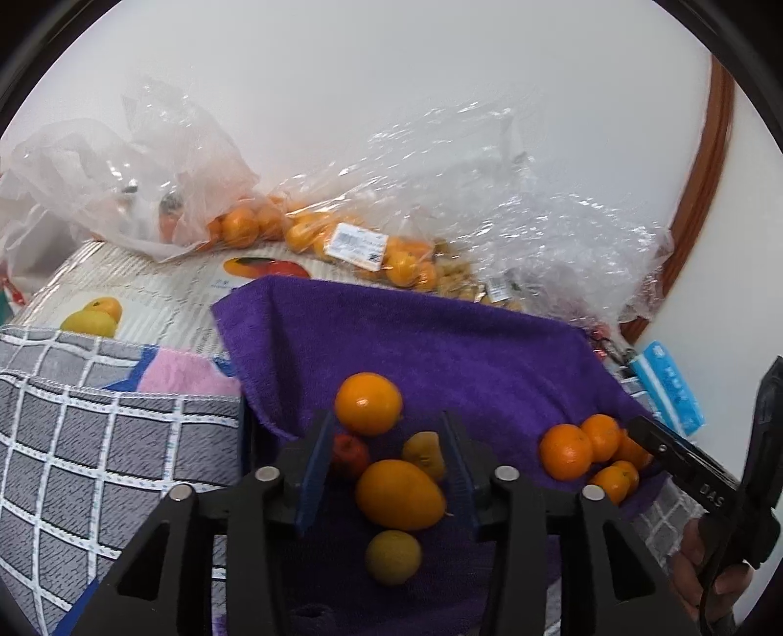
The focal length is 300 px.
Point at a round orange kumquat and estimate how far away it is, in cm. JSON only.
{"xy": [367, 404], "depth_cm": 14.4}
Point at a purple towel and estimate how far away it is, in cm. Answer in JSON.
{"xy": [441, 352], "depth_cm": 23.5}
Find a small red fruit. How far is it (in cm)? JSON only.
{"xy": [349, 455], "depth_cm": 13.0}
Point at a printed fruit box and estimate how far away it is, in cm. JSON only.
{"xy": [146, 294], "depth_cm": 17.9}
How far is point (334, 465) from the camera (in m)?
0.128
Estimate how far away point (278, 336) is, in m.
0.166
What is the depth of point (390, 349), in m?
0.217
